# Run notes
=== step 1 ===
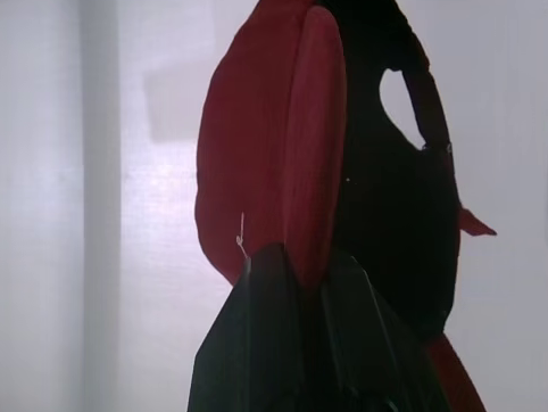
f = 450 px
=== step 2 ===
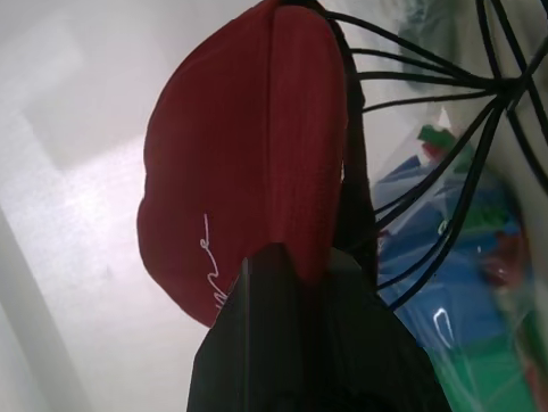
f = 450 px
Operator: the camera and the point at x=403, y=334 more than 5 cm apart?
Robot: yep
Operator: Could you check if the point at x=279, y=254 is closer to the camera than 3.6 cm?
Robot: nope
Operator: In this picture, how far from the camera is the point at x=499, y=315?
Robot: 40.1 cm
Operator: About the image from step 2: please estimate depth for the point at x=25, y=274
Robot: 82.9 cm
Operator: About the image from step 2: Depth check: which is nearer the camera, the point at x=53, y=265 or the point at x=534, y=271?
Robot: the point at x=534, y=271
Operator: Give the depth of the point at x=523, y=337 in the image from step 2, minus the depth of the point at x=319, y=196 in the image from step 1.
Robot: 33.8 cm
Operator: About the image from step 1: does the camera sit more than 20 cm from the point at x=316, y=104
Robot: nope
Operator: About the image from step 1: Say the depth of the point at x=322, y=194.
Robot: 8.3 cm
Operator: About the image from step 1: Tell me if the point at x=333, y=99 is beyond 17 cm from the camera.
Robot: nope
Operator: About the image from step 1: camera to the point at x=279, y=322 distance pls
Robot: 6.9 cm
